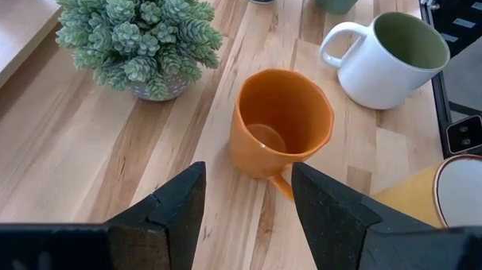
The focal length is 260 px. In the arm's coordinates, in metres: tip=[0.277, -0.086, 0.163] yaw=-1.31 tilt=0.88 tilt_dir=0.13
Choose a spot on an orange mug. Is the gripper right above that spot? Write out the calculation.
Orange mug: at (283, 114)
Where the gripper would land: (214, 232)
Error right in the image ≈ 0.071 m
Error up in the image ≈ 0.119 m
Image right, in the arm's axes = (cos(yaw), sin(yaw)) = (cos(-1.31), sin(-1.31)) = (0.258, -0.966)
Image up, in the arm's axes = (-sin(yaw), cos(yaw)) = (0.966, 0.258)
Move = error right × image right + error up × image up = 0.071 × (0.258, -0.966) + 0.119 × (0.966, 0.258) = (0.133, -0.038) m
Target = tip + move = (0.277, -0.086) + (0.133, -0.038) = (0.410, -0.124) m
Length of the move = √(0.133² + (-0.038)²) = 0.138 m
Lined up (within 0.02 m)? 0.138 ≥ 0.02, so no
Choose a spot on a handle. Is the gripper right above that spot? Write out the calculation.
Handle: at (360, 30)
Where the gripper would land: (214, 232)
Error right in the image ≈ 0.163 m
Error up in the image ≈ 0.218 m
Image right, in the arm's axes = (cos(yaw), sin(yaw)) = (cos(-1.31), sin(-1.31)) = (0.258, -0.966)
Image up, in the arm's axes = (-sin(yaw), cos(yaw)) = (0.966, 0.258)
Move = error right × image right + error up × image up = 0.163 × (0.258, -0.966) + 0.218 × (0.966, 0.258) = (0.253, -0.101) m
Target = tip + move = (0.277, -0.086) + (0.253, -0.101) = (0.530, -0.187) m
Length of the move = √(0.253² + (-0.101)²) = 0.272 m
Lined up (within 0.02 m)? 0.272 ≥ 0.02, so no
